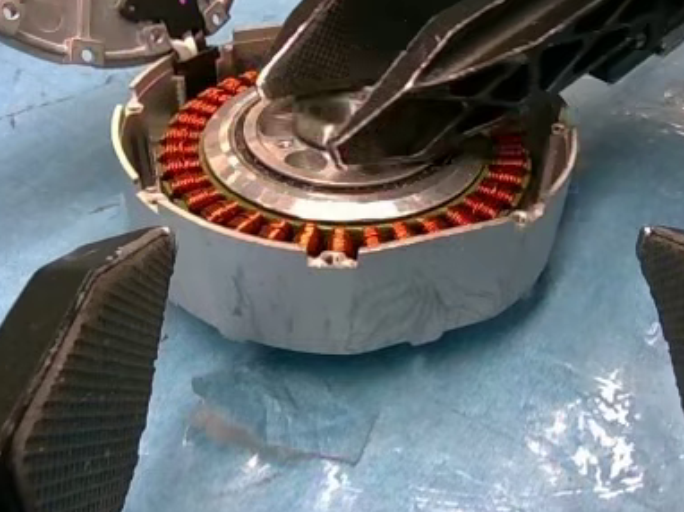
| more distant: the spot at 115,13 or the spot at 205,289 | spot at 115,13 |
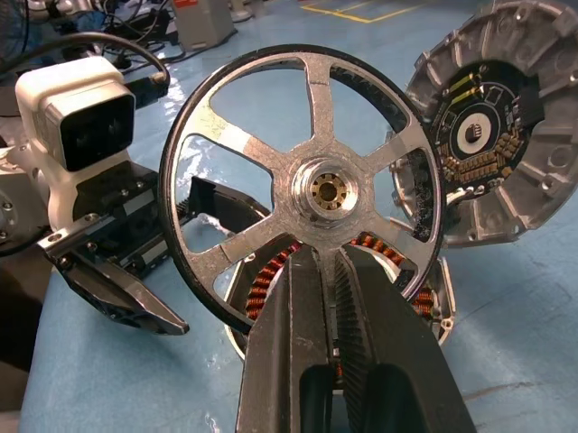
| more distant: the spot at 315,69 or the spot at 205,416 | spot at 205,416 |
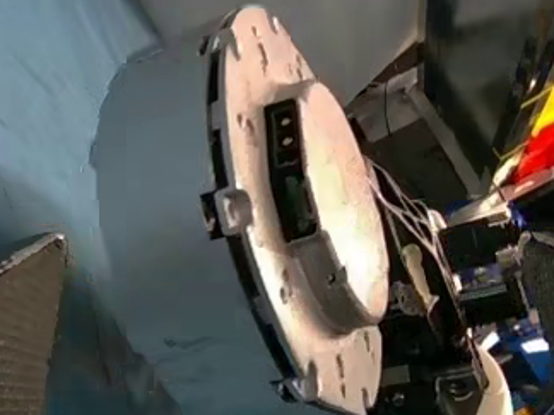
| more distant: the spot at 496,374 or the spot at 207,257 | spot at 496,374 |
